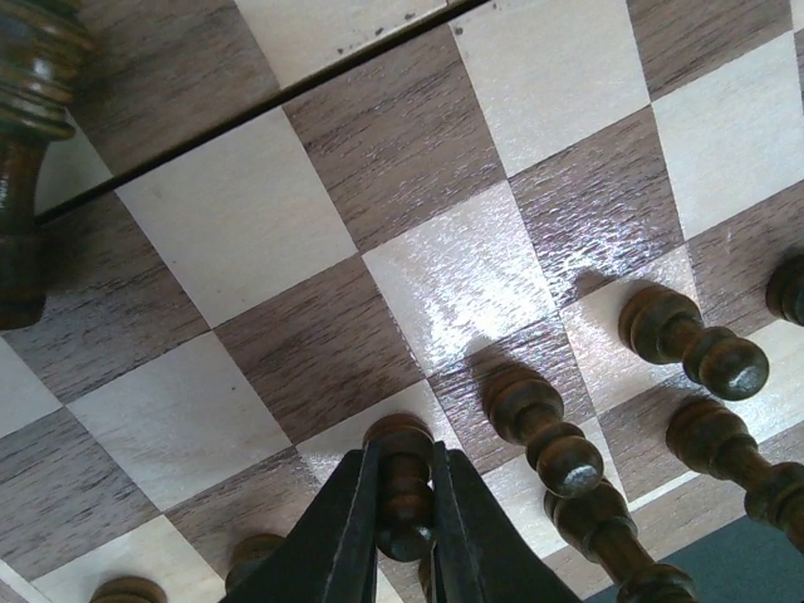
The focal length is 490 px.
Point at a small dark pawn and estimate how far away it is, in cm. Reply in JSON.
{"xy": [662, 327], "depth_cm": 9.7}
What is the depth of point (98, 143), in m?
0.077
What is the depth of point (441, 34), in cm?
8.1
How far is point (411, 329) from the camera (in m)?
0.097
